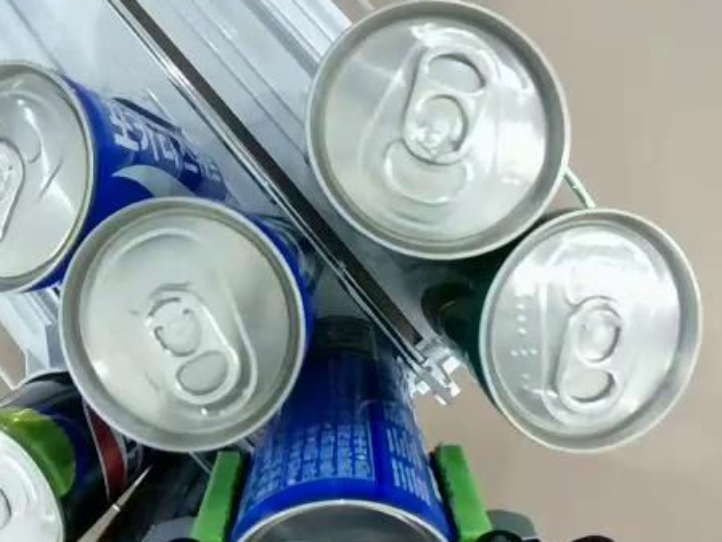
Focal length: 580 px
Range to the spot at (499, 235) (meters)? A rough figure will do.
0.11
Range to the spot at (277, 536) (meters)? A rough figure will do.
0.10
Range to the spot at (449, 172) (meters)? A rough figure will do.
0.11
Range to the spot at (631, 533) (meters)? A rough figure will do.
0.27
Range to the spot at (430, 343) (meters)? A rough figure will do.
0.25
